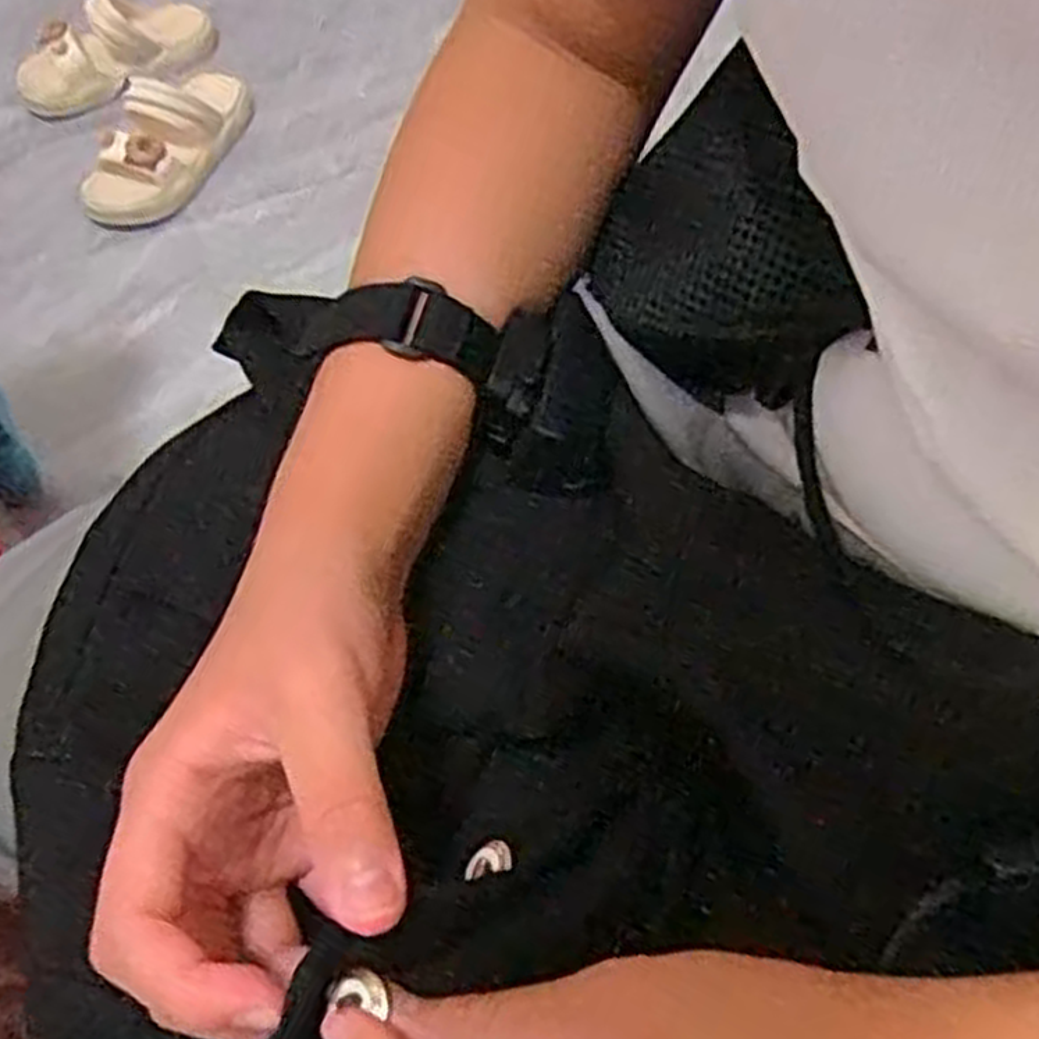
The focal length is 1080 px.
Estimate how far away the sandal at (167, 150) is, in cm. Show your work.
Edges: (203, 70), (130, 230)
True span ≈ 20.0 cm
Apparent span = √((203 − 130)² + (230 − 70)²) = 176 px
Depth = focal length × true span ÷ apparent span = 1080 × 20.0 ÷ 176 = 122.7 cm
